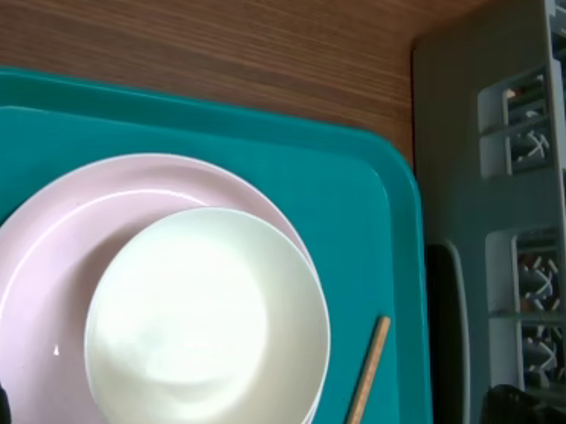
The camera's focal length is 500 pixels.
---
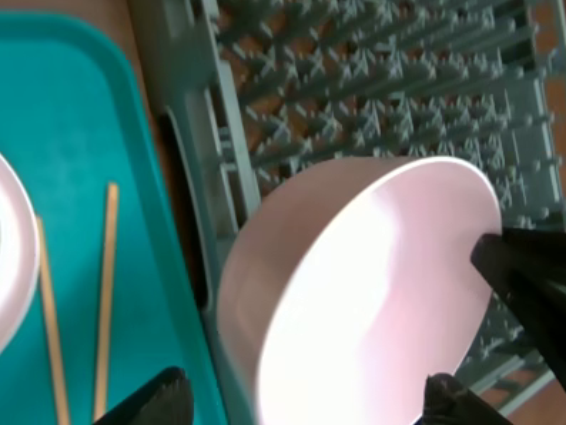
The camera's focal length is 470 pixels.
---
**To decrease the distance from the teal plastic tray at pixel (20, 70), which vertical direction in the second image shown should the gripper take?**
Up

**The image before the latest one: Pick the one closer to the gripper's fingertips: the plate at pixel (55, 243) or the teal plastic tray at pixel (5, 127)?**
The plate

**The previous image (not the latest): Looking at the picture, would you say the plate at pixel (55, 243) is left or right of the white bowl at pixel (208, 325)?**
Left

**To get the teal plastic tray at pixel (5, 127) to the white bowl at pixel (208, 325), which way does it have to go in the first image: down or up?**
Down

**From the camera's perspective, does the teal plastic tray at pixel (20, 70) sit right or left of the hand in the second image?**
Left

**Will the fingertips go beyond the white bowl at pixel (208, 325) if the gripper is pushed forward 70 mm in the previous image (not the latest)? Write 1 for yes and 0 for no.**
0

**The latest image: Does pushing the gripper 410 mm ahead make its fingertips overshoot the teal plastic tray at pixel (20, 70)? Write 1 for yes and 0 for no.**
1

